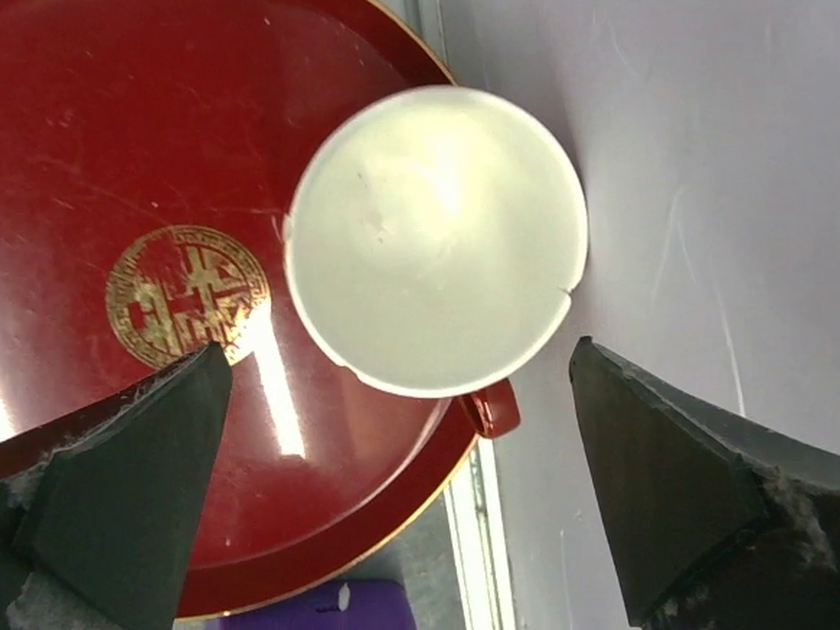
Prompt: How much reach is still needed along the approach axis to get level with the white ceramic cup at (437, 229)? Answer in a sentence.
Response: Depth-wise, along the approach, the white ceramic cup at (437, 229) lies in front of the fingers by 11.7 cm.

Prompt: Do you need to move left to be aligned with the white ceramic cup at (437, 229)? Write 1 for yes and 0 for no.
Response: 0

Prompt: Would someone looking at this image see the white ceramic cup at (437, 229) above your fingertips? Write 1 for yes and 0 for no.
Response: 1.

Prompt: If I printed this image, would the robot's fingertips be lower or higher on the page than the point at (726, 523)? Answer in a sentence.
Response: The robot's fingertips are higher in the image.

